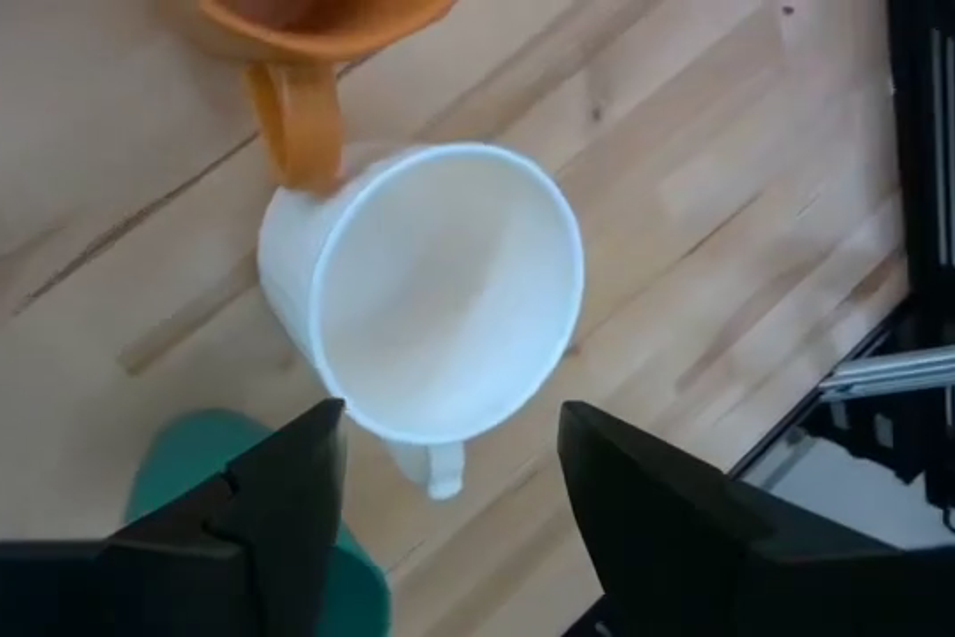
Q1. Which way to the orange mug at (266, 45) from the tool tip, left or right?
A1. left

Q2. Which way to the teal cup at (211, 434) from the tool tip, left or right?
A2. left

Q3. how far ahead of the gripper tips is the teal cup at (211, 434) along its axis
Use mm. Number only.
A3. 90

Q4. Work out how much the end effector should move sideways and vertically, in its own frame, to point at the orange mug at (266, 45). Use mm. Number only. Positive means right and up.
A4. -38, 69

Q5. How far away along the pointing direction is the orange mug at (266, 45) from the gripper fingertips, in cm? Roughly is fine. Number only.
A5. 3

